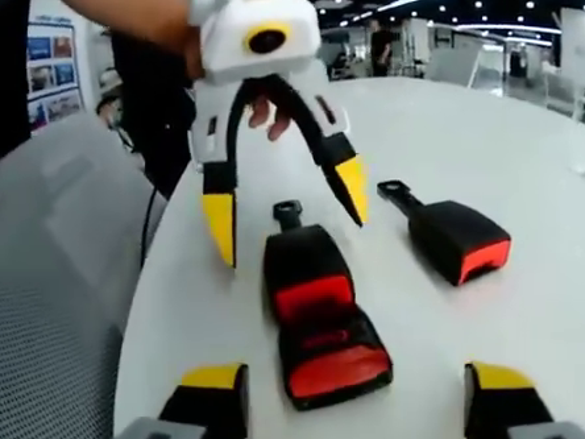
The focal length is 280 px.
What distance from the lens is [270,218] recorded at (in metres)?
0.278

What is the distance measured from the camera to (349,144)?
0.611 ft

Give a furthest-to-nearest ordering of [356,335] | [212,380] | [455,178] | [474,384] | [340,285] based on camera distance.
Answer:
[455,178] > [340,285] > [356,335] > [212,380] > [474,384]

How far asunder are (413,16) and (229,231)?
22.220 ft

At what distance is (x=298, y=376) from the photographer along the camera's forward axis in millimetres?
106

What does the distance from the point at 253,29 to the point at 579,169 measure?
48.7cm

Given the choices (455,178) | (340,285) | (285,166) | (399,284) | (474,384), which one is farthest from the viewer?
(285,166)

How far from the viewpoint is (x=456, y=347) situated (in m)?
0.121

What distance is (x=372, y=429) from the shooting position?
0.324 ft

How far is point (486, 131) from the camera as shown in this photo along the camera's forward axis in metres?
0.427

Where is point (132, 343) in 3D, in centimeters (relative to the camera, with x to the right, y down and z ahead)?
(-12.9, 8.9, 17.4)

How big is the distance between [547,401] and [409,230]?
0.533 feet

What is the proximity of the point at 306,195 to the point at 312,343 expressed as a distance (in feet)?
0.671

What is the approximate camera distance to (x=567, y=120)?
0.531m

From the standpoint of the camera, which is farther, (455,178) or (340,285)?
(455,178)

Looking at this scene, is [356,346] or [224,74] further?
[224,74]

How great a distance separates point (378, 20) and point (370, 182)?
6537mm

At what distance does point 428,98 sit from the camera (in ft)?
2.510

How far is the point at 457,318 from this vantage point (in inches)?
5.36

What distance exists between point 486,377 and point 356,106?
77.0cm

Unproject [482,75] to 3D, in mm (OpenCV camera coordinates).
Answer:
(3690, -3124, 4188)

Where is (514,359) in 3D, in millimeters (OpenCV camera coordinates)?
(118, 76, 101)

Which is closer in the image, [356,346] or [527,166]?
[356,346]
